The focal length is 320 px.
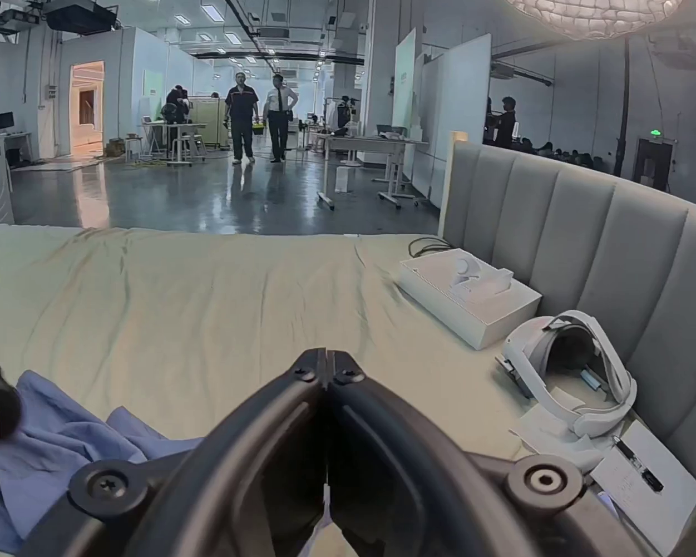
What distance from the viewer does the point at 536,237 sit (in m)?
0.656

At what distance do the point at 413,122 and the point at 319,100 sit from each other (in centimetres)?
361.2

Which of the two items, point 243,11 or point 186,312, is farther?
point 243,11

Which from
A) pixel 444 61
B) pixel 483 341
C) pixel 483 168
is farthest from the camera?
pixel 444 61

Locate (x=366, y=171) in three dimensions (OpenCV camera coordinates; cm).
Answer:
(33.5, -183.6, 527.0)

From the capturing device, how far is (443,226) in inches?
43.69

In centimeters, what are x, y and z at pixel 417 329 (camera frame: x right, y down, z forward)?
(14.1, 10.5, 63.6)

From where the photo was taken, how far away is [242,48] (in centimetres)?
575.5

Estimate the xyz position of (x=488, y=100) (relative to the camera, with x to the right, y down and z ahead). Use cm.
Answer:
(119.7, -140.6, 217.2)

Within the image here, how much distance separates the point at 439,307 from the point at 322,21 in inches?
309.40

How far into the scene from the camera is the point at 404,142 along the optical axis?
318.3 centimetres

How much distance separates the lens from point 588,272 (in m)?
0.515

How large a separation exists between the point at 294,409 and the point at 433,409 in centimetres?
43.5

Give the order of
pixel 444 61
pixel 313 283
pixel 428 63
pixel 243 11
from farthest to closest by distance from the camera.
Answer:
pixel 243 11 → pixel 428 63 → pixel 444 61 → pixel 313 283

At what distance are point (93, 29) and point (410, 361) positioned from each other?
8335 millimetres

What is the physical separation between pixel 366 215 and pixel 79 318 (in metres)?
2.765

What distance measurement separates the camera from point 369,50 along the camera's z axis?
4.816m

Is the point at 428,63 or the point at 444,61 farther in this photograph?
the point at 428,63

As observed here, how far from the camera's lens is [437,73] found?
305.9 cm

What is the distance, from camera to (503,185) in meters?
0.758

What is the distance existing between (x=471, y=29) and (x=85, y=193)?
780.8 cm

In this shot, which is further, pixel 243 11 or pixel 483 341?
pixel 243 11

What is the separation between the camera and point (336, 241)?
3.377ft
